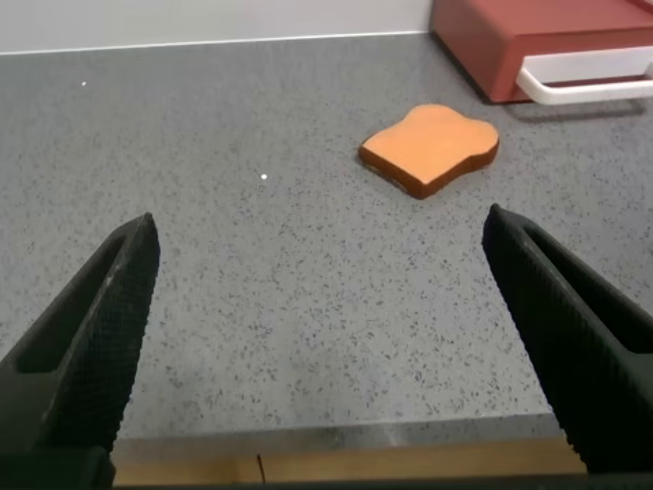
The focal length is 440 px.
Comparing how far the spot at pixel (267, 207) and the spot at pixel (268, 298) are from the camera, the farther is the spot at pixel (267, 207).
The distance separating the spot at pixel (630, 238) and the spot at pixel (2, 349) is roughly 47.8 centimetres.
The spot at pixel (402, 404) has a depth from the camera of 26.8 centimetres.
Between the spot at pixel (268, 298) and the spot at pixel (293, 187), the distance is 12.8 centimetres.
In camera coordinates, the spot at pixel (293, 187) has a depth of 40.4 centimetres.
